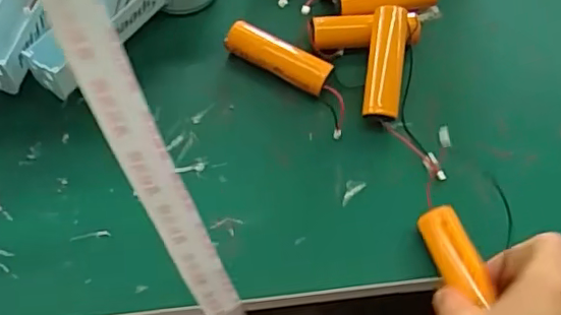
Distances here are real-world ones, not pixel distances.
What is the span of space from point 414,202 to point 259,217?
0.092m

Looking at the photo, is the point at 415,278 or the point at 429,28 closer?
the point at 415,278

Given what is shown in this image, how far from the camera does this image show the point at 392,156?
370 millimetres

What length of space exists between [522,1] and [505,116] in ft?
0.329

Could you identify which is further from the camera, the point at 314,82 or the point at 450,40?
the point at 450,40

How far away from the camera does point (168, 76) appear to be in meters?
0.390

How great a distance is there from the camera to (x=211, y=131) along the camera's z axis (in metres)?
0.374

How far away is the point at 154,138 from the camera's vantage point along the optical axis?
0.234 meters

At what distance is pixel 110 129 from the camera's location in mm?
231

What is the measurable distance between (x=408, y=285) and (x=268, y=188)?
0.099 m

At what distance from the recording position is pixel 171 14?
0.415m

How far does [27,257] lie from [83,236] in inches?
1.26

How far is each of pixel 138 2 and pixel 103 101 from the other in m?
0.169

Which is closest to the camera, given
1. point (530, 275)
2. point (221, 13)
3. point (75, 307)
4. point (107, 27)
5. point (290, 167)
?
point (107, 27)

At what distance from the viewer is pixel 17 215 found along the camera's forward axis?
34.2 centimetres

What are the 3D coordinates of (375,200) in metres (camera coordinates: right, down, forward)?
(0.057, 0.026, 0.354)

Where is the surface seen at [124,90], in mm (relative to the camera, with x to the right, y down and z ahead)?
(-58, -25, 220)

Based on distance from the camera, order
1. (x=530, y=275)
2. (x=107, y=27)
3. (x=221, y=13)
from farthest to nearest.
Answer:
(x=221, y=13) → (x=530, y=275) → (x=107, y=27)

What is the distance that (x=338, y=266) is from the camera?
13.24 inches

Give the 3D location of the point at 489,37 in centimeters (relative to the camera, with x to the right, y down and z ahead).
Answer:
(15.7, -9.1, 44.6)

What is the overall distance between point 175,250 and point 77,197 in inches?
3.95

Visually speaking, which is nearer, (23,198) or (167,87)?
(23,198)

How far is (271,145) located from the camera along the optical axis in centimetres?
37.1
